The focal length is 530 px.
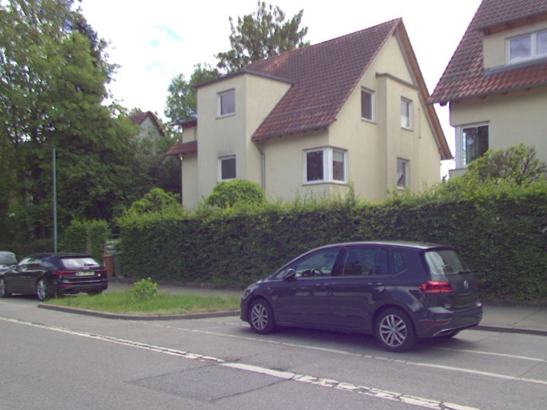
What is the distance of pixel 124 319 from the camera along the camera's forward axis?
1165 cm

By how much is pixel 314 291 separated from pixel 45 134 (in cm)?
2317

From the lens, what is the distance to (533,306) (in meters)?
10.8

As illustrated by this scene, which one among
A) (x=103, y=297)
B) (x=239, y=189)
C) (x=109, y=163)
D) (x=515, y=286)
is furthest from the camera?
(x=109, y=163)

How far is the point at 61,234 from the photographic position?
2702 cm

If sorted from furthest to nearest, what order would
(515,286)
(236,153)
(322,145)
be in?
(236,153) → (322,145) → (515,286)

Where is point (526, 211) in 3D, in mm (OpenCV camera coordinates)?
(5441, 142, 11262)

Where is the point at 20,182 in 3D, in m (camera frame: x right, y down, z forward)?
(-13.57, -1.12, 29.52)

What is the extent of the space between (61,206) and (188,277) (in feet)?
40.1

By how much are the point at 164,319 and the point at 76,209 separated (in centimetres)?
1781

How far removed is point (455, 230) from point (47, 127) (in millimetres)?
24938

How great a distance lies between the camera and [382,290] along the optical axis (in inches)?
297

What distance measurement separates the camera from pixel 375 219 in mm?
13582

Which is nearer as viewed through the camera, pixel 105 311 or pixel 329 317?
pixel 329 317

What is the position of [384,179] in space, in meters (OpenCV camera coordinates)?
(4.86, -1.10, 23.28)

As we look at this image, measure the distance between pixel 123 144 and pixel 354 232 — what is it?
18429 mm

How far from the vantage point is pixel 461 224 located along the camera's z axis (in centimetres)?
1199

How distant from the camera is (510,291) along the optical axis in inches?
438

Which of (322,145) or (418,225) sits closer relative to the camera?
(418,225)

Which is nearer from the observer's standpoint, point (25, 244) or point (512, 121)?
point (512, 121)

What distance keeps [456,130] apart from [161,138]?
17.9 meters

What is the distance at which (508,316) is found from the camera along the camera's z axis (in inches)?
386

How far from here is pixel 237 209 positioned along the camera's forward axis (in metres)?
17.4
